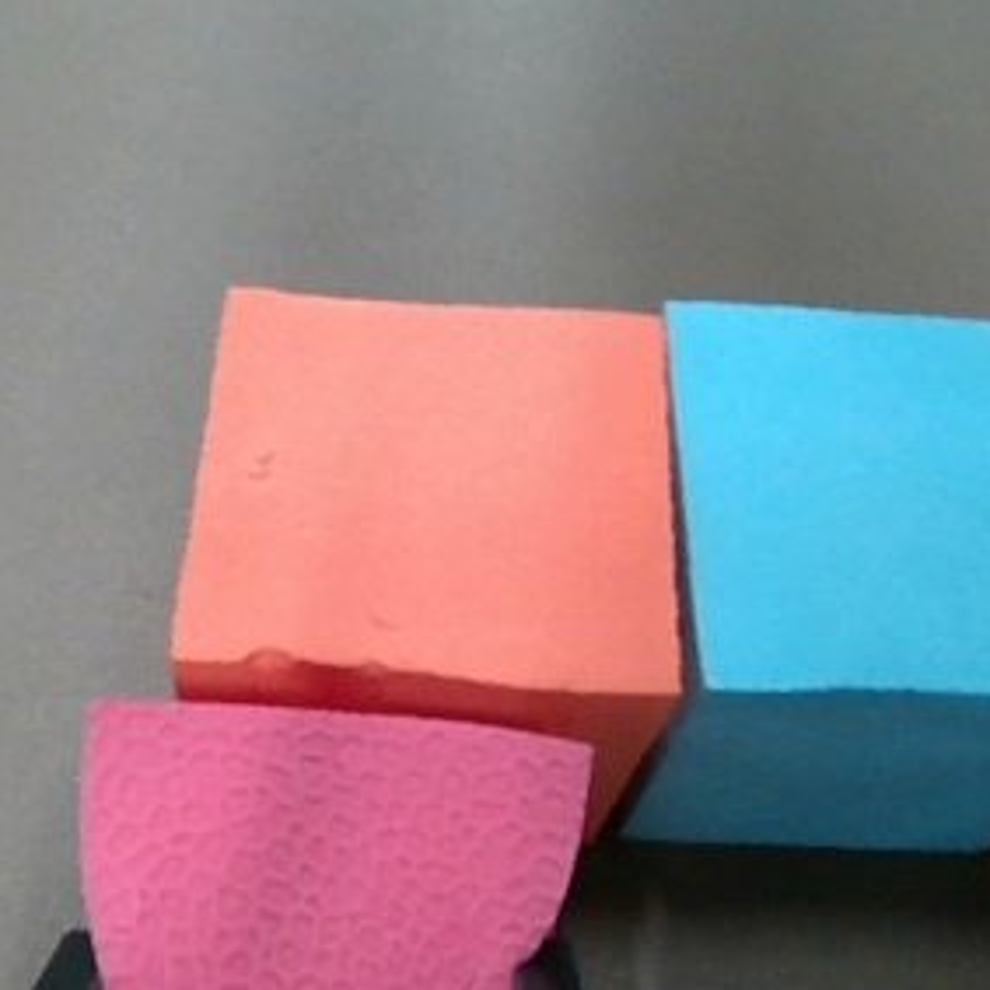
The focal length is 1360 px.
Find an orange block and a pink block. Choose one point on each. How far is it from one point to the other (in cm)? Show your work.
Orange block: at (432, 533), depth ≈ 17.0 cm
Pink block: at (323, 890), depth ≈ 14.3 cm
Offset across the image ≈ 4.0 cm
Depth offset = 17.0 − 14.3 = 2.7 cm
Distance = √(offset across the image² + depth offset²) = √(4.0² + 2.7²) = 4.8 cm
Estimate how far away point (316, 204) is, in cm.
28.0
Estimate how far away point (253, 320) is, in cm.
18.8
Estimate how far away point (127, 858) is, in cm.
14.3
